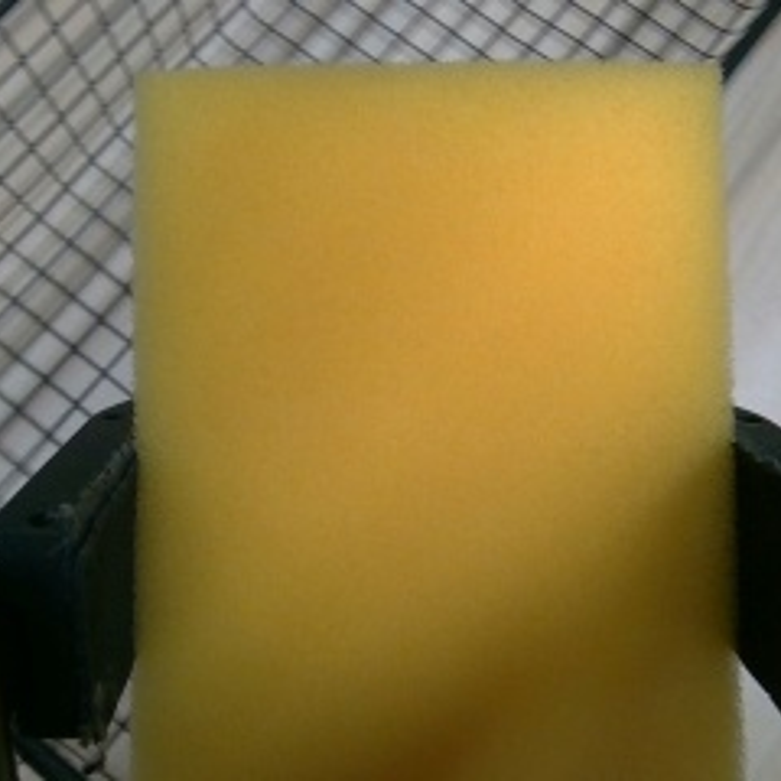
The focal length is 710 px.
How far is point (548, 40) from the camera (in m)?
0.25
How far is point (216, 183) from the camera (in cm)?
7.6
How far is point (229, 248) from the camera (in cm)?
7.6
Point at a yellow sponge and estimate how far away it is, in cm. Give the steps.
Location: (434, 405)
Edges: (138, 423), (730, 423)
Apparent span = 730 - 138 = 592 px
Actual span ≈ 6.7 cm
Depth = focal length × actual span / apparent span = 710 × 6.7 / 592 = 8.0 cm
